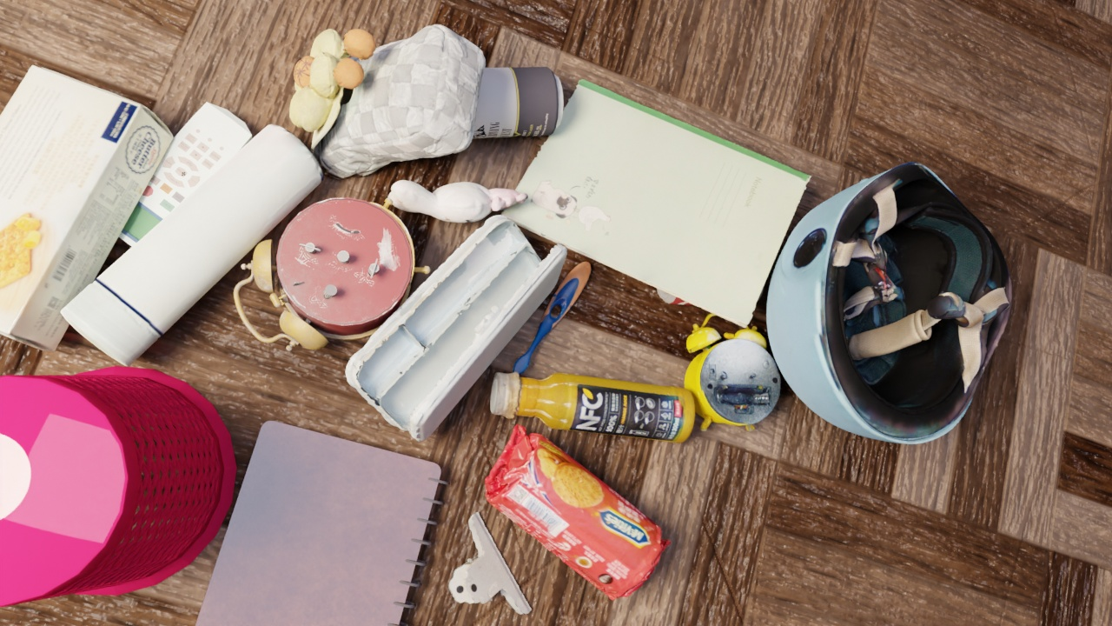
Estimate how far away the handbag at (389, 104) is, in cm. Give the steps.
Edge pixels: (292, 122), (485, 61)
True size across the view: about 17.2 cm
Apparent size = sqrt((485 - 292)^2 + (122 - 61)^2) = 202 px
Focal length: about 800 px
Distance from the camera = focal length * true size / apparent size = 800 * 17.2 / 202 = 68.1 cm
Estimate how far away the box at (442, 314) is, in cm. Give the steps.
Edge pixels: (526, 237), (378, 410)
True size across the view: about 19.7 cm
Apparent size = sqrt((526 - 378)^2 + (410 - 237)^2) = 228 px
Distance from the camera = focal length * true size / apparent size = 800 * 19.7 / 228 = 69.1 cm
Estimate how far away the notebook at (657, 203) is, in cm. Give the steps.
Edge pixels: (536, 153), (777, 256)
True size across the view: about 25.4 cm
Apparent size = sqrt((777 - 536)^2 + (256 - 153)^2) = 262 px
Distance from the camera = focal length * true size / apparent size = 800 * 25.4 / 262 = 77.6 cm
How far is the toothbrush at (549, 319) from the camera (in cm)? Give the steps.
Edge pixels: (589, 262), (514, 372)
True size across the view: about 12.7 cm
Apparent size = sqrt((589 - 514)^2 + (372 - 262)^2) = 133 px
Distance from the camera = focal length * true size / apparent size = 800 * 12.7 / 133 = 76.4 cm
